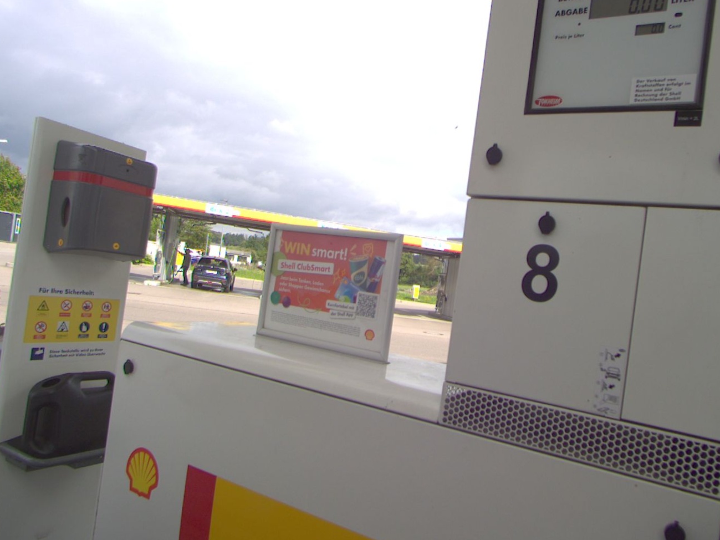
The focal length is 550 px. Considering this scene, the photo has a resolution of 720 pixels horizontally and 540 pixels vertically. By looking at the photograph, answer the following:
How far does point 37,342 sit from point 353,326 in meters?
11.4

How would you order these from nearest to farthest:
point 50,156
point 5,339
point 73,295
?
1. point 50,156
2. point 5,339
3. point 73,295

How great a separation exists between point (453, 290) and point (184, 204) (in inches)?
542

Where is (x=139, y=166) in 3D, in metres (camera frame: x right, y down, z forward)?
(-0.81, -0.37, 2.10)

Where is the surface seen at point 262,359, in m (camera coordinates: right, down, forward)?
(-1.57, 1.41, 9.04)

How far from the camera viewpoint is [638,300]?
2625cm

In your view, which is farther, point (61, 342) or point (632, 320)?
point (632, 320)

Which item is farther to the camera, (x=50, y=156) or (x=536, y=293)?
(x=536, y=293)

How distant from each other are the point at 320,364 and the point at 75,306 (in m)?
8.31

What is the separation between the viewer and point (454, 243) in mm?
25775

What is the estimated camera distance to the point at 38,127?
204cm

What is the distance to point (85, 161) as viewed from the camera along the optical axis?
199cm

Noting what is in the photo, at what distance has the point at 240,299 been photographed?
23000mm

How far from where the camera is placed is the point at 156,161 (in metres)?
2.12

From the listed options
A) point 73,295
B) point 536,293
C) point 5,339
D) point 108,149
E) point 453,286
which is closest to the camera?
point 108,149

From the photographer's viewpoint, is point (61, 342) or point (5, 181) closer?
point (61, 342)

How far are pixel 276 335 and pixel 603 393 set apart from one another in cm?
790

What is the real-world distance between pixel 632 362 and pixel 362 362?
39.5 feet

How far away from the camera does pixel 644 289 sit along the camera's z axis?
85.6 ft

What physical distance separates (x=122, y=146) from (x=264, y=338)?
1121 cm

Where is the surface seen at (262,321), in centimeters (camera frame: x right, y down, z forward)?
(-286, 148, 1654)

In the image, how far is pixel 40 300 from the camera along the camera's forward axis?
14619 mm

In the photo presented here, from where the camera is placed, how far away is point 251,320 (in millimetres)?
16455
